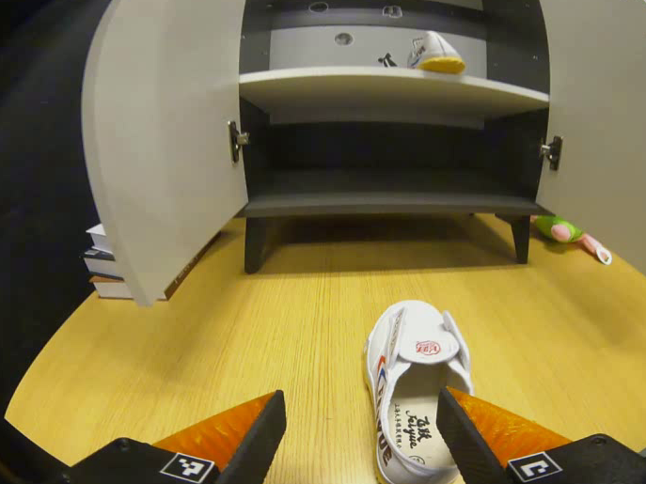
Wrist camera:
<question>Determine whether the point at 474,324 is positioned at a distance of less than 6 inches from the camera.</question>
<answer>No</answer>
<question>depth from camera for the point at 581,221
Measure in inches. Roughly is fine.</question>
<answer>11 inches</answer>
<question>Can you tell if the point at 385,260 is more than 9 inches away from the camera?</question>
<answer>Yes</answer>
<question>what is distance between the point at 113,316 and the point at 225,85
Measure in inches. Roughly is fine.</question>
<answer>16 inches</answer>
